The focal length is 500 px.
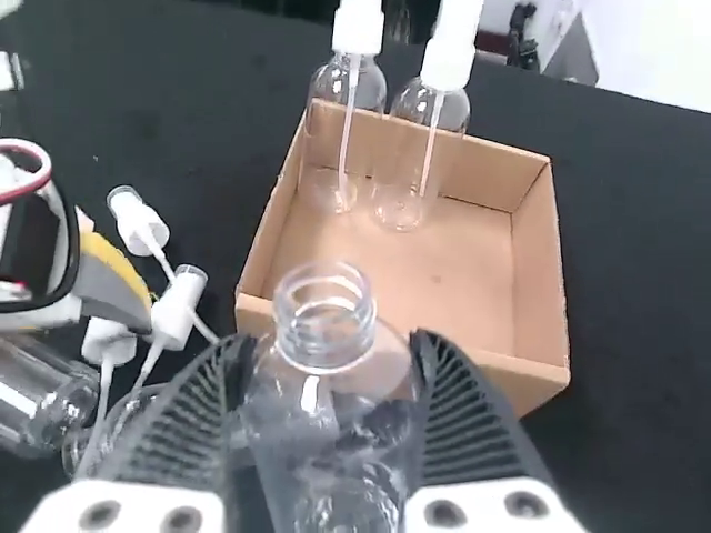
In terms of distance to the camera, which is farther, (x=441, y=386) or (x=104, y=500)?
(x=441, y=386)

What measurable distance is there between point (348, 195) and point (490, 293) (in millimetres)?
116

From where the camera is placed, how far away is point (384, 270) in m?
0.336

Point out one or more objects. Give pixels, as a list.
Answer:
- clear bottle (323, 383)

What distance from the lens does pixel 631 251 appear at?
14.61 inches

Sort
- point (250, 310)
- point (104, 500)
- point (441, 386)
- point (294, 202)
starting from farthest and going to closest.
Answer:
point (294, 202), point (250, 310), point (441, 386), point (104, 500)

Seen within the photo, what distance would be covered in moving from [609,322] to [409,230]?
14.4 centimetres

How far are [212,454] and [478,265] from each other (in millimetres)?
282

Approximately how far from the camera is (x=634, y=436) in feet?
0.959

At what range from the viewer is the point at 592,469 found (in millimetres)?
279

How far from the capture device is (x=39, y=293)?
0.184 m

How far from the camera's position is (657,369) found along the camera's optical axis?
31.9 centimetres

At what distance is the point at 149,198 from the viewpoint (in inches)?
13.07

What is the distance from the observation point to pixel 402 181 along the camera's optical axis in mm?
332

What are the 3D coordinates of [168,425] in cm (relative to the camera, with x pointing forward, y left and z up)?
(9.2, 3.2, -2.9)

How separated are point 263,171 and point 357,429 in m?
0.279

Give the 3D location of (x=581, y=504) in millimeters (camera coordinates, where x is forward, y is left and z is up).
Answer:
(270, -125, -128)

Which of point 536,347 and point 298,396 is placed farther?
point 536,347
